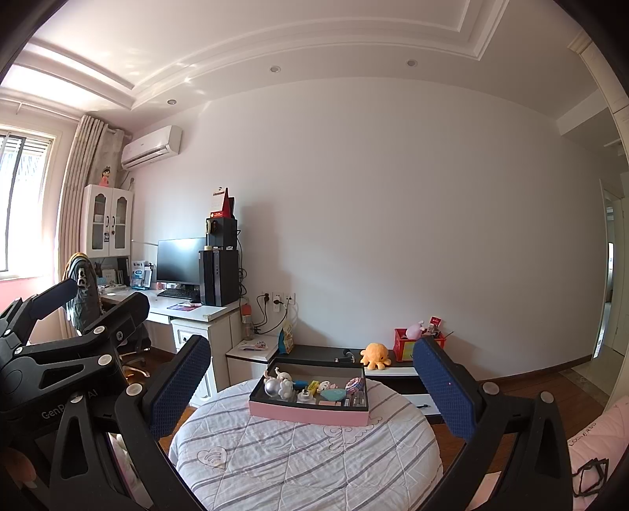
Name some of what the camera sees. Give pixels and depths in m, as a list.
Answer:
- round quilted table [307,464]: 0.351 m
- silver astronaut [277,387]: 0.538 m

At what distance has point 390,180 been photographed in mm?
1591

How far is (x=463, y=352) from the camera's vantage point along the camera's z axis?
1.53 meters

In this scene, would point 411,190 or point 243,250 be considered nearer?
point 411,190

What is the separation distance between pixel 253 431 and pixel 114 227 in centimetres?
245.5

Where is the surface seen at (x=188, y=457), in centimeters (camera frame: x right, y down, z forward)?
(-23.8, 37.0, 32.3)

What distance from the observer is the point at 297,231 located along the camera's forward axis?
1723 mm

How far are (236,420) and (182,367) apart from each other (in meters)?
0.52

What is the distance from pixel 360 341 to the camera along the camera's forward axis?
167.3 centimetres

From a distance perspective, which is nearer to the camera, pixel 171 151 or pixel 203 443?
pixel 203 443

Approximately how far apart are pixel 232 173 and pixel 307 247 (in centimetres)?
88.1

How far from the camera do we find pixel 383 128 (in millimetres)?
1572

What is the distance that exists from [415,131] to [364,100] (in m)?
0.49

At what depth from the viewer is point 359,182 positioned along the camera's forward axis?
5.357ft

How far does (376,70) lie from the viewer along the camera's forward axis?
1.43 metres

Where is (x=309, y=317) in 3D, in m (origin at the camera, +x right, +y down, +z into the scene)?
(-0.006, 0.345, 1.734)

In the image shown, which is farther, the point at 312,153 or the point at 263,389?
the point at 312,153

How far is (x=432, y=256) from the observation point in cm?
155.8
